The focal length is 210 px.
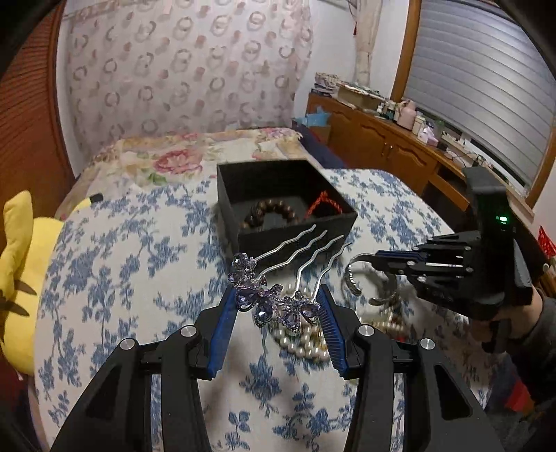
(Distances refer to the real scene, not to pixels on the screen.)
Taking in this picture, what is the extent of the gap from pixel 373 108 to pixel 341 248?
1.780 meters

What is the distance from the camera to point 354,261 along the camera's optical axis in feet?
0.776

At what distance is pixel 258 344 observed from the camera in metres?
0.164

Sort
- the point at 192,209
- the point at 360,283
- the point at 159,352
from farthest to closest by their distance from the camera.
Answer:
the point at 192,209 → the point at 360,283 → the point at 159,352

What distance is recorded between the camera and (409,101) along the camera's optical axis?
1.169 meters

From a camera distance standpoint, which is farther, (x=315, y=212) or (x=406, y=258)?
(x=315, y=212)

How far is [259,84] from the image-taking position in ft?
5.369

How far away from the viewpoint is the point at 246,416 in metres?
0.118

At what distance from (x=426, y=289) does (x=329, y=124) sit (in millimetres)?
1973

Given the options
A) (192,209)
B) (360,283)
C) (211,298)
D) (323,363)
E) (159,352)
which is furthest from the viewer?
(192,209)

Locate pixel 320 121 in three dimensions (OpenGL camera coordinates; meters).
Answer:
(0.386, 1.047, -1.717)

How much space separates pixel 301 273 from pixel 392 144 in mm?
1466

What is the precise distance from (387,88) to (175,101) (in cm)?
193.9

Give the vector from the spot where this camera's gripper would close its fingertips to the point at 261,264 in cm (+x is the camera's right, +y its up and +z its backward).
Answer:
(-1.7, 0.7, -8.2)

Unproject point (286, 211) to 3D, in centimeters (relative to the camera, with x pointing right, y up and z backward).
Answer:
(1.1, 3.2, -27.4)

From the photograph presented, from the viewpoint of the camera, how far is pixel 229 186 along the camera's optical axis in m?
0.271

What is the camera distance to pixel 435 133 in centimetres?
115.6

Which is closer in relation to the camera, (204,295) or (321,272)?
(204,295)

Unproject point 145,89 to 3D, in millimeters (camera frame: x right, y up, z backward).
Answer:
(-1123, 1250, -1229)

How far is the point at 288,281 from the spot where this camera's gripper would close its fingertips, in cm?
8.4

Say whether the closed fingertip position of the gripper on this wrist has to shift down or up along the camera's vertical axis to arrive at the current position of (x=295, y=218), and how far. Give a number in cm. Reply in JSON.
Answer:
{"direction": "up", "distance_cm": 5.7}

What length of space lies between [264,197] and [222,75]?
1.854m

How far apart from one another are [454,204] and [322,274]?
4.390ft

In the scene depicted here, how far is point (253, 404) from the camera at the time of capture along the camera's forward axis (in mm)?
126

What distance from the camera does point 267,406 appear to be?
126 mm

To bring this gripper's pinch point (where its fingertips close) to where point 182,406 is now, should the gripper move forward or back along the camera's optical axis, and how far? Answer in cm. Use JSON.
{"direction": "back", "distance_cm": 9.1}
